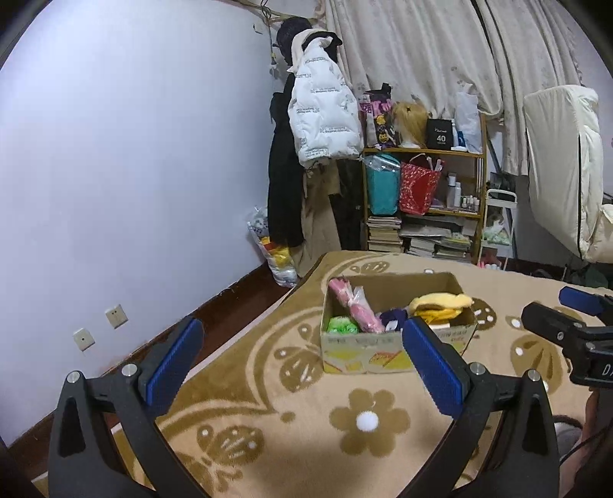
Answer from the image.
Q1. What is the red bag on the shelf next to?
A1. The red bag is next to a teal bag.

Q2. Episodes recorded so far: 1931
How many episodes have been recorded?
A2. 1931 episodes

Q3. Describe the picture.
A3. A gripper is held over a beige and brown floral cover with an open box of colorful items on it, in a room with hanging coats, a full shelf and pale curtains.

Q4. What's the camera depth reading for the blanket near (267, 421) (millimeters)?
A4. 294

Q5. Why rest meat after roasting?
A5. Resting lets the juices settle so the meat stays moist when cut.

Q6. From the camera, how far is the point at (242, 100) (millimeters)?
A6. 1180

